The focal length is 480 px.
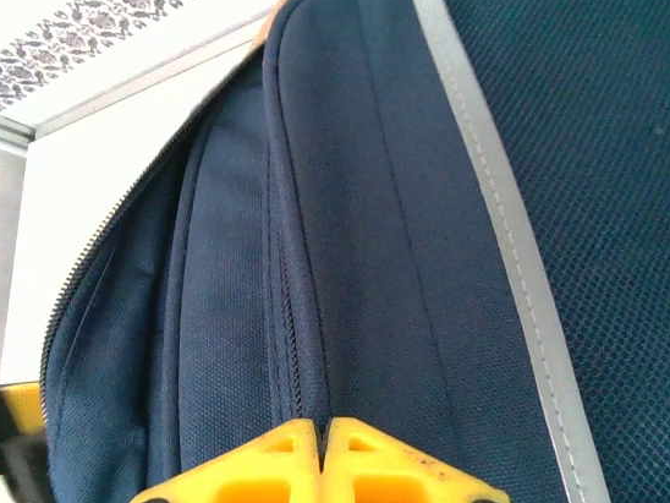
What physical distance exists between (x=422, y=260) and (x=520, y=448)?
0.179ft

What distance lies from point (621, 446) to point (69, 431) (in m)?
0.146

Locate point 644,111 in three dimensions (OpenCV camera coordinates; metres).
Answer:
(0.084, -0.038, 0.132)

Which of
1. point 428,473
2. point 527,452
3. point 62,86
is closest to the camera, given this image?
point 428,473

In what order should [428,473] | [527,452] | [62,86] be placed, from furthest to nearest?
1. [62,86]
2. [527,452]
3. [428,473]

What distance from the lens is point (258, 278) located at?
0.138m

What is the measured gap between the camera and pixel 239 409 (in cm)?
12.6

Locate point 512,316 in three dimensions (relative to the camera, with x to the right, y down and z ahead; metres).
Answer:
(0.046, 0.017, 0.126)

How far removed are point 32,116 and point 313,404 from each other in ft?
2.646

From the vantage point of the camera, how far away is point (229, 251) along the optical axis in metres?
0.144

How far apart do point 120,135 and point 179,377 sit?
21.37 inches

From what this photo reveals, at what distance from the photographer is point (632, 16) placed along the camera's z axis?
141 mm

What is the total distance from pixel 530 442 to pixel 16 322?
2.376 feet

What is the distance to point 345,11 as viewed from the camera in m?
0.163

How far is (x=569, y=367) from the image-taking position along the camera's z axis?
117 mm

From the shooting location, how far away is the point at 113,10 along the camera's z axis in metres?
0.508

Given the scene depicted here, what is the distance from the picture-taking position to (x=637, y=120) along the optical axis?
0.433 ft

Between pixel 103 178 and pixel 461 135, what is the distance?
0.564m

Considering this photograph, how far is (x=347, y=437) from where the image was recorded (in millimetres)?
82

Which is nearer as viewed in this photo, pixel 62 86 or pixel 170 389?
pixel 170 389

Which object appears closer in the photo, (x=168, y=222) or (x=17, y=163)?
(x=168, y=222)

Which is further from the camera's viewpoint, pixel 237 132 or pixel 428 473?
pixel 237 132

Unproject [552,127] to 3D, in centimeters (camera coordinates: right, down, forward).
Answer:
(6.0, -3.4, 13.4)
